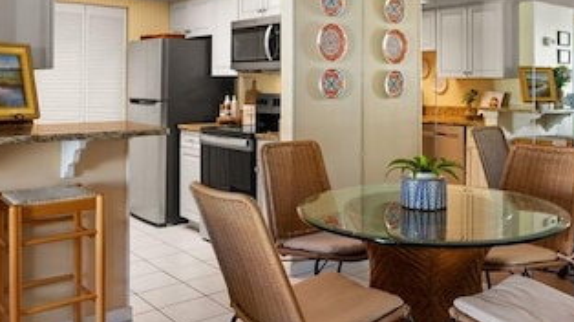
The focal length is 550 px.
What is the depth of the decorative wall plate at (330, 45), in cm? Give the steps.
Edge pixels: (331, 22), (331, 62)
Actual size: about 28.0 cm
Size in the image = 62 - 22 = 40 px
Distance from the camera = focal length * actual size / size in the image = 550 * 28.0 / 40 = 385.0 cm
